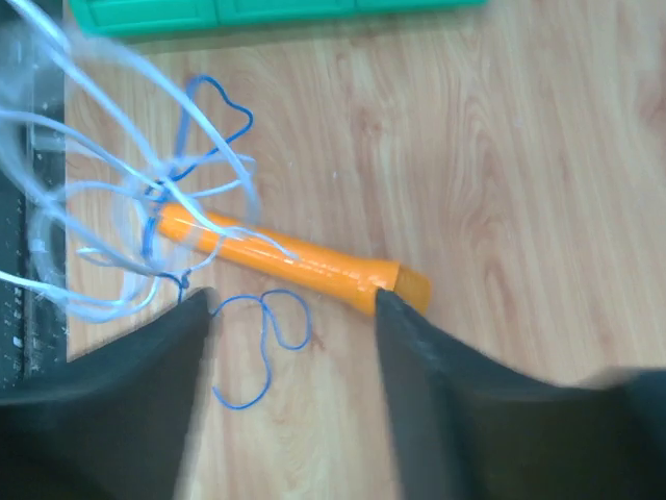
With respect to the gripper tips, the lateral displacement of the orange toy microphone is 1.2 in right.
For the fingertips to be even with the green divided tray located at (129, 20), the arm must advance 12.4 in.
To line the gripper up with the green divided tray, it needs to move 6.0 in left.
